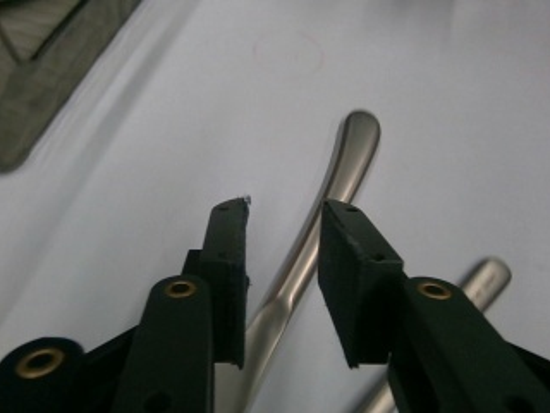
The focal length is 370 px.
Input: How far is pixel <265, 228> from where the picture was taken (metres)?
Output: Estimated at 0.161 metres.
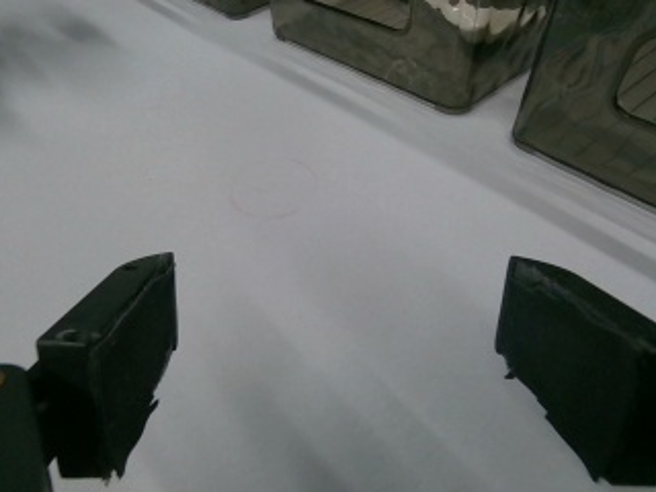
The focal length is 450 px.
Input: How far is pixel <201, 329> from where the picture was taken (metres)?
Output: Estimated at 0.150 metres.
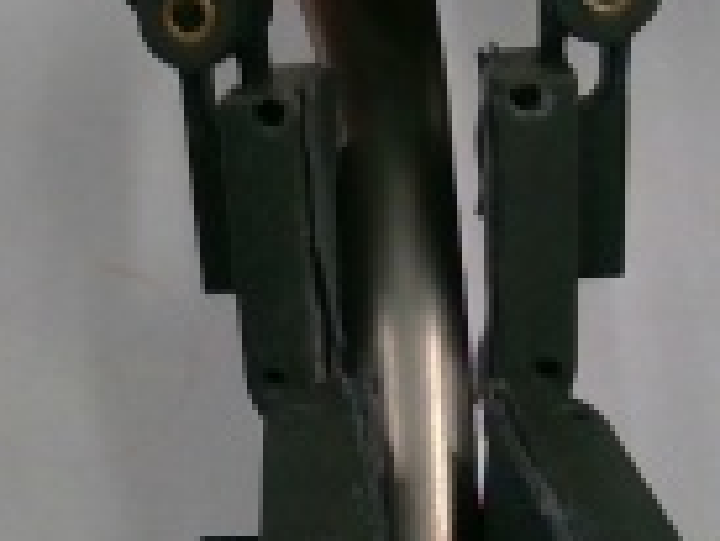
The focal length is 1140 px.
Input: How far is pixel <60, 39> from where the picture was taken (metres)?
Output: Estimated at 0.239 metres.
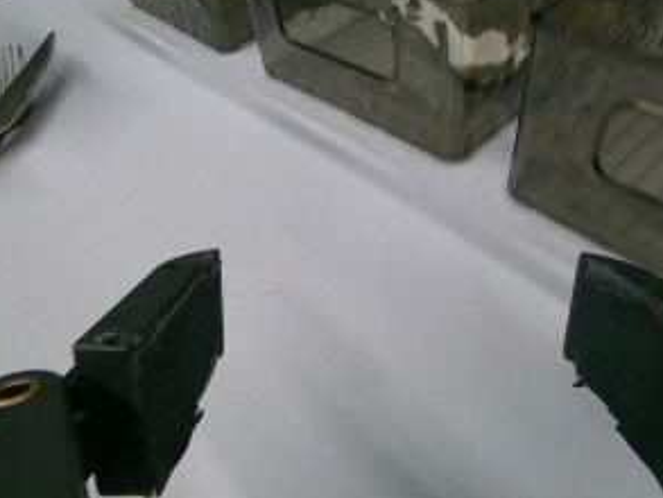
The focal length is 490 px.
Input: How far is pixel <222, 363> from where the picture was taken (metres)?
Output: Estimated at 0.176 metres.
